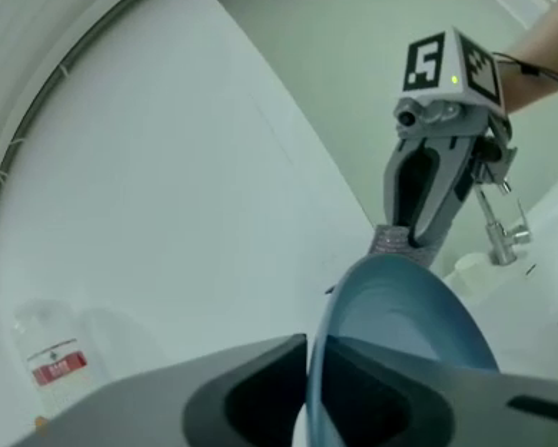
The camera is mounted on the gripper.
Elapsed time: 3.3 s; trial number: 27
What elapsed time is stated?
The stated elapsed time is 3.3 s.
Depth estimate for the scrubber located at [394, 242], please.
It's 16.5 centimetres away.
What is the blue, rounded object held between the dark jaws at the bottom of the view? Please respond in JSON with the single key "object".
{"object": "plate"}
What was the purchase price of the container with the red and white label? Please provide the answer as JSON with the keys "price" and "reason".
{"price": null, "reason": "The purchase price cannot be determined from the photo."}
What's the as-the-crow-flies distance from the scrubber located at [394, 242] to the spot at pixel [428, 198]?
roughly 5.0 centimetres
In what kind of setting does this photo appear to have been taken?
It appears to have been taken indoors at a white sink area, with a metal faucet visible and a pale green wall behind it.
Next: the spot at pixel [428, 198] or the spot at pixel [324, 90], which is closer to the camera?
The spot at pixel [428, 198].
